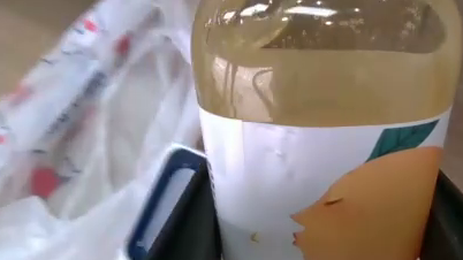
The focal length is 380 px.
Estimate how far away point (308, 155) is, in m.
0.074
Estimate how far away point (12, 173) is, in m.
0.359
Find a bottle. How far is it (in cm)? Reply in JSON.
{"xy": [326, 54], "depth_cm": 6.9}
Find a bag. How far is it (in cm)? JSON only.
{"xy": [30, 197], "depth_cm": 36.4}
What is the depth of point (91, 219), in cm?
27.7
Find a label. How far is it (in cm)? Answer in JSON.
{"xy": [324, 188], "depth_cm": 7.7}
